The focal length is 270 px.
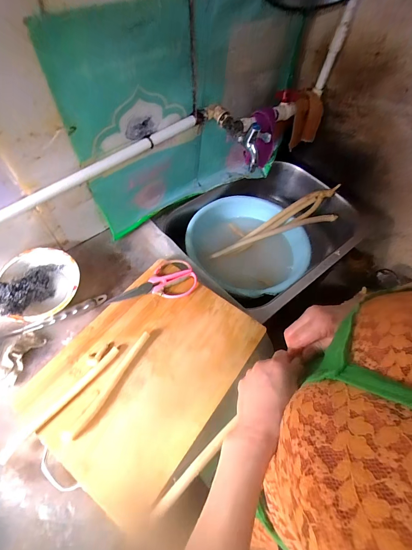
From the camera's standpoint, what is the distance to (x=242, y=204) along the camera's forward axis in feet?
2.762

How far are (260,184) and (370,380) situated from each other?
2.551ft

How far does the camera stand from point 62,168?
1.608ft

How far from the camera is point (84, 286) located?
593 millimetres

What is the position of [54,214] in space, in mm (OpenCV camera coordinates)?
(-311, -124, 561)

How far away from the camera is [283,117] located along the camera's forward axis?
27.05 inches

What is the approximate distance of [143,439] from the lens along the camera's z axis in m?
0.443

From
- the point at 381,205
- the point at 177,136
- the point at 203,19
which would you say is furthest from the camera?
the point at 381,205

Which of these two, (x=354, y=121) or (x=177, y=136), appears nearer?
(x=177, y=136)

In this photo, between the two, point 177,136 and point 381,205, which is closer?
point 177,136

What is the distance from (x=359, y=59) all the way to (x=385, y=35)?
2.42 inches

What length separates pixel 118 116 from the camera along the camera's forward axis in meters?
0.489

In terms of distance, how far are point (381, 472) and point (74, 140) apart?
57.3 cm

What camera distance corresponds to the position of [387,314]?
25.1 centimetres

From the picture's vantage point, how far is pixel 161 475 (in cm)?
42.6

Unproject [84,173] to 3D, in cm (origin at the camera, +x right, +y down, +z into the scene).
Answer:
(-23.0, -19.1, 51.7)

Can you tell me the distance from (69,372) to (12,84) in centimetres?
45.0

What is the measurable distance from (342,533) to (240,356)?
35.3 cm

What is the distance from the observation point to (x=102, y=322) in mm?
531

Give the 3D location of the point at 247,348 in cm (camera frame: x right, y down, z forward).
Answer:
(7.7, 13.7, 51.0)

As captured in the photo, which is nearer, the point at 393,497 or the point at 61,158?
the point at 393,497

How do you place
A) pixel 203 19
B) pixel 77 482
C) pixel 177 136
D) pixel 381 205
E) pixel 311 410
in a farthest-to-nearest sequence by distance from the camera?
1. pixel 381 205
2. pixel 177 136
3. pixel 203 19
4. pixel 77 482
5. pixel 311 410

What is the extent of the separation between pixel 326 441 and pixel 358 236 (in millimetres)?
627
